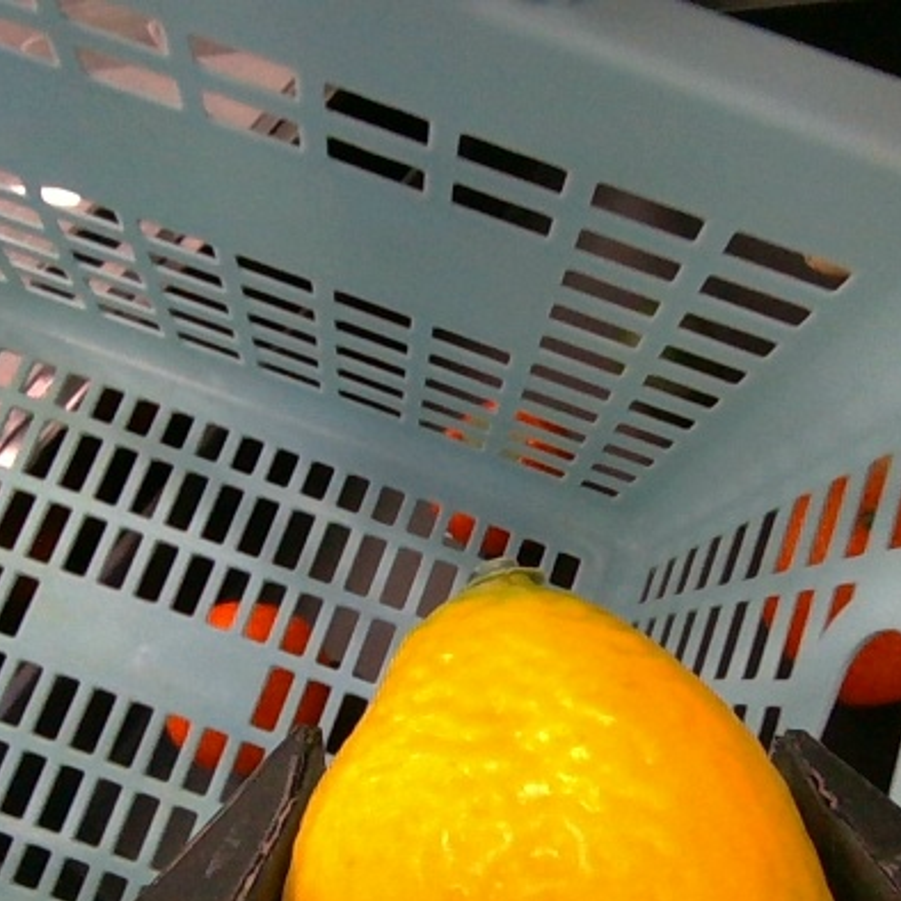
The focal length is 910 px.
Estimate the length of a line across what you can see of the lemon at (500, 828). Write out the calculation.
True span ≈ 4.4 cm
Opposite edges: (300, 828), (803, 828)
Span in the image = 803 − 300 = 503 px
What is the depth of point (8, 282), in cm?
31.8
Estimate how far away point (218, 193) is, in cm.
23.0
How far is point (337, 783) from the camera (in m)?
0.08
